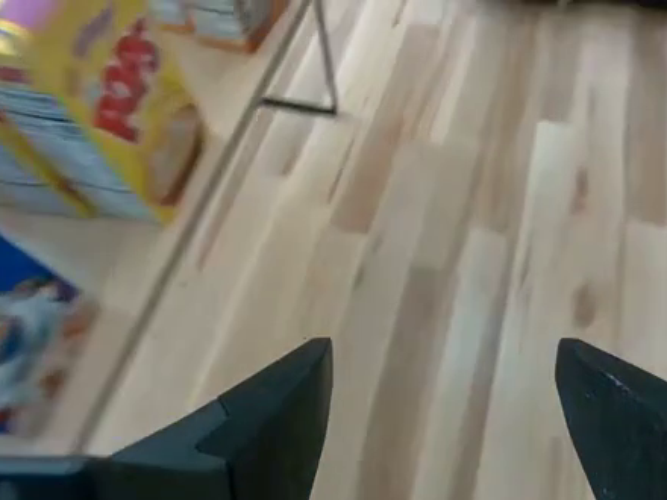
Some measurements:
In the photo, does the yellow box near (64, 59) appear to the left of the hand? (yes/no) Yes
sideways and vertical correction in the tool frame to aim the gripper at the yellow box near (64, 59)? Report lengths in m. 0.15 m left, then 0.07 m up
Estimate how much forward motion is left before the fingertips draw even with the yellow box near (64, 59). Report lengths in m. 0.11 m
